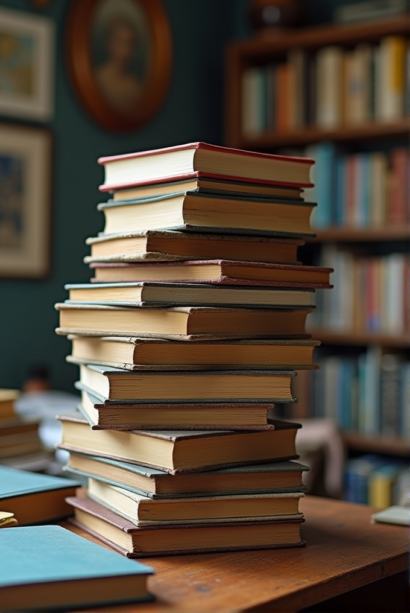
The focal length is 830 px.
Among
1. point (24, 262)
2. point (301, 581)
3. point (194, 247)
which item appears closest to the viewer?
point (301, 581)

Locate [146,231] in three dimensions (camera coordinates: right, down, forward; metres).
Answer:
(-0.06, -0.08, 0.90)

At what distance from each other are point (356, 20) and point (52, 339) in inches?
67.8

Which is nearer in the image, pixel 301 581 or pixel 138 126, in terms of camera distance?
pixel 301 581

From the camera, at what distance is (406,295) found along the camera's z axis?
2959 millimetres

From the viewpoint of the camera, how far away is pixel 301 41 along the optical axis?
10.8 feet

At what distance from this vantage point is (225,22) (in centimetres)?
380

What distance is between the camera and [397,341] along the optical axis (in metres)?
3.05

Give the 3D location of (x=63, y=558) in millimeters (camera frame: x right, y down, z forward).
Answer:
(-125, 223, 733)

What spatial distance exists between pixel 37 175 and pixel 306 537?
229cm

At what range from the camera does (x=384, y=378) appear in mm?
3049

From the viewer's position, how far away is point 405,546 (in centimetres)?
95

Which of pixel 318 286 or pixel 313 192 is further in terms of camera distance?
pixel 313 192

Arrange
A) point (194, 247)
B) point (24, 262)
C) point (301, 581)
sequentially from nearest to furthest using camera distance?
point (301, 581)
point (194, 247)
point (24, 262)

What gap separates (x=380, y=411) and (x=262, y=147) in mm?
1233

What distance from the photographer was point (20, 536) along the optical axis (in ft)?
2.66

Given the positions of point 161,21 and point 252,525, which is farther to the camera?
point 161,21

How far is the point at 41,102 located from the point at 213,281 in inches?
91.1

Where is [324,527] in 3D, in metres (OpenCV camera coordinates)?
(0.15, 0.27, 1.01)

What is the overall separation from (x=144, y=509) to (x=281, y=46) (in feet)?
9.34

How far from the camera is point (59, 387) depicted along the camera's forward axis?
10.3 feet

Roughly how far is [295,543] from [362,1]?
9.72 feet

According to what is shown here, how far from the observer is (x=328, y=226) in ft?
10.6
